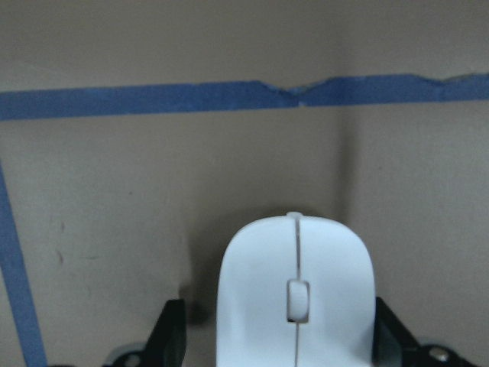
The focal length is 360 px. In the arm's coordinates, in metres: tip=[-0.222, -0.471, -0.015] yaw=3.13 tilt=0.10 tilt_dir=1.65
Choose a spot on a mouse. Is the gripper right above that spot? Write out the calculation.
Mouse: at (296, 288)
Where the gripper would land: (272, 311)
Gap right in the image ≈ 0.006 m
Gap up in the image ≈ 0.028 m
Image right, in the arm's axes = (cos(yaw), sin(yaw)) = (cos(3.13), sin(3.13)) = (-1.000, 0.012)
Image up, in the arm's axes = (-sin(yaw), cos(yaw)) = (-0.012, -1.000)
Move = gap right · image right + gap up · image up = 0.006 · (-1.000, 0.012) + 0.028 · (-0.012, -1.000) = (-0.006, -0.028) m
Goal = tip + move = (-0.222, -0.471) + (-0.006, -0.028) = (-0.228, -0.499) m
Distance to move = √((-0.006)² + (-0.028)²) = 0.029 m
Lined up (within 0.02 m)? 0.029 ≥ 0.02, so no
